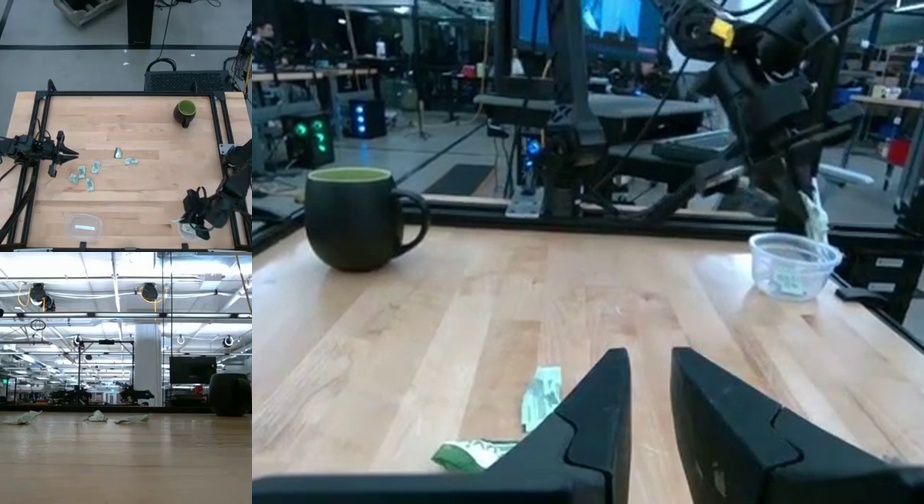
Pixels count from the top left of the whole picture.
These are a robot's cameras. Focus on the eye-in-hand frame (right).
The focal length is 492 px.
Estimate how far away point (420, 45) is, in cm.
446.2
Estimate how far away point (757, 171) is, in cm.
52.9
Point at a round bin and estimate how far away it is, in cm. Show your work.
Position in the image: (794, 266)
Endpoints: (752, 263), (833, 271)
Span in pixels = √((833 - 752)² + (271 - 263)²) = 81 px
True span ≈ 9.3 cm
Depth = focal length × true span / span in pixels = 492 × 9.3 / 81 = 56.5 cm
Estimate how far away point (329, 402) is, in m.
0.351
